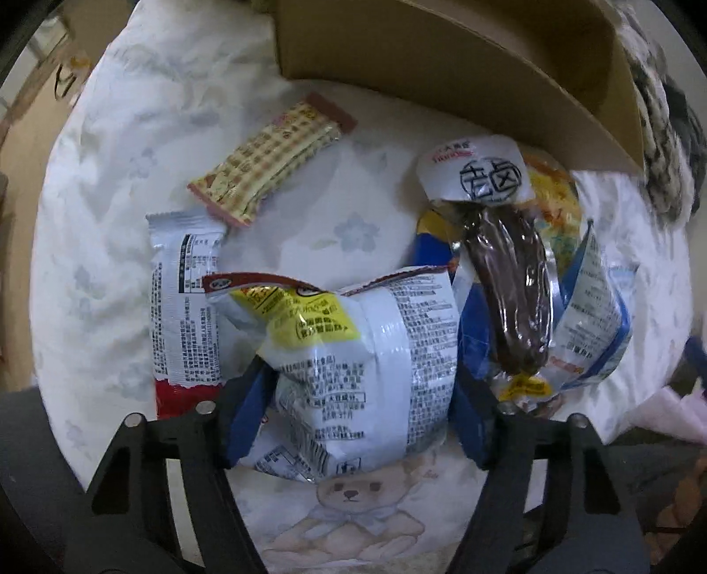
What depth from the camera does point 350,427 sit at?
0.228 feet

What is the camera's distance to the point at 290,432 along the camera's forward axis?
0.261 feet

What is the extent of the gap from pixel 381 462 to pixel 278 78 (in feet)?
0.67

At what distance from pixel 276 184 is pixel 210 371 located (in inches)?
3.63

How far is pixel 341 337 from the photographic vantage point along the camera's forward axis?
0.231ft

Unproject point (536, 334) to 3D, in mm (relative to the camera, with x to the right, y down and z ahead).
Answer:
(91, 26, 113)

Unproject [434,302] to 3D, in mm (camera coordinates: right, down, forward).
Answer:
(27, 7, 92)

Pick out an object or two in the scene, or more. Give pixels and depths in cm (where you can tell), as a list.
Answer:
- white bear-print bedsheet (111,221)
- yellow label (313,319): 7.0 cm
- white-and-red packet (186,300): 10.0 cm
- checked wafer bar (270,159): 11.8 cm

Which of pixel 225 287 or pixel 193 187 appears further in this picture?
pixel 193 187

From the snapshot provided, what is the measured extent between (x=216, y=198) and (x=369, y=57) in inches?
4.19

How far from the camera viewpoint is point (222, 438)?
60 millimetres

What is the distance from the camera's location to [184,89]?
0.12m

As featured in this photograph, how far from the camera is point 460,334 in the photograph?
0.12 meters

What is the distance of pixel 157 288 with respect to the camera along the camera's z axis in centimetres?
9.8

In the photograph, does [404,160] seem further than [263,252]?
Yes

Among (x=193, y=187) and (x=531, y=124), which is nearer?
(x=193, y=187)

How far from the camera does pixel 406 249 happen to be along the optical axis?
14.1 centimetres

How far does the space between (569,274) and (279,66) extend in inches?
8.42
